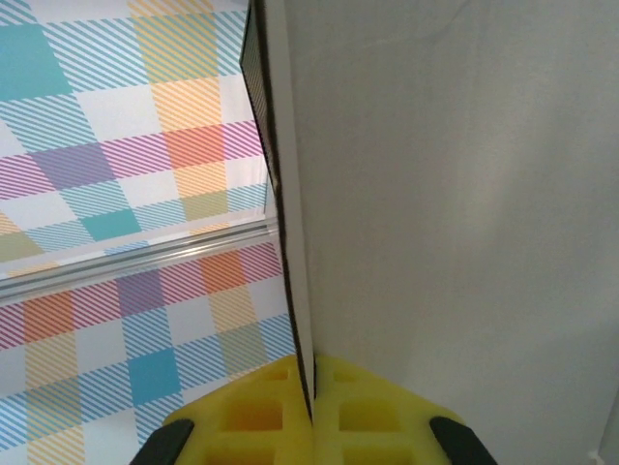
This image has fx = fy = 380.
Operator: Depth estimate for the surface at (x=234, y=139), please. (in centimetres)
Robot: Roughly 61.1 centimetres
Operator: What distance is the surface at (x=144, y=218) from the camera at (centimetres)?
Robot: Roughly 72.0 centimetres
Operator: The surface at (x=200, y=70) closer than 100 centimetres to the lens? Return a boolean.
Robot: True
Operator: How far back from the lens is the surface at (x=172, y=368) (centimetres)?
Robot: Roughly 73.3 centimetres
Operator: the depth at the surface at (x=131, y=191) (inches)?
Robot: Roughly 25.2 inches
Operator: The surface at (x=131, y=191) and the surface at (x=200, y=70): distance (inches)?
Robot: Roughly 10.4 inches
